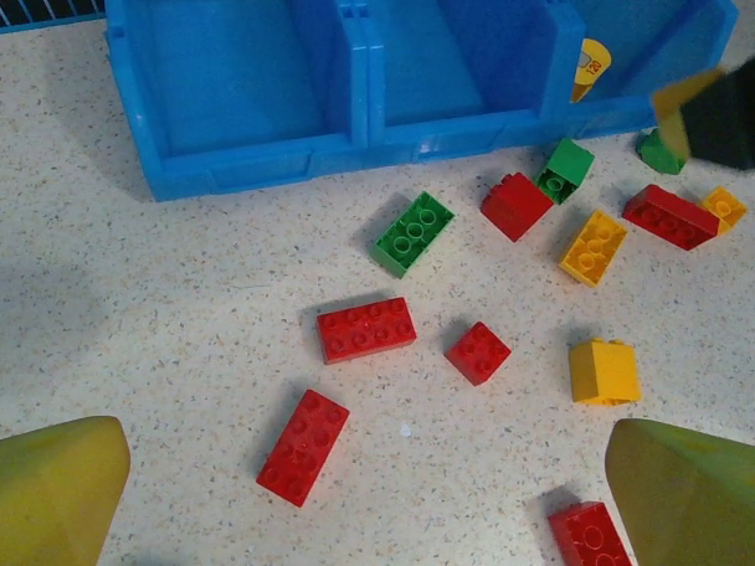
Q: Suppose you trimmed away the right half of the picture. Would most of the bright blue three-compartment plastic tray at <262, 78> remain? Answer in JSON.
A: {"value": "yes"}
Q: Going from the bottom of the image toward the top, which do you get to later: the green lego at <402, 243> or the red lego at <303, 447>? Answer in JSON.
A: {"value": "the green lego"}
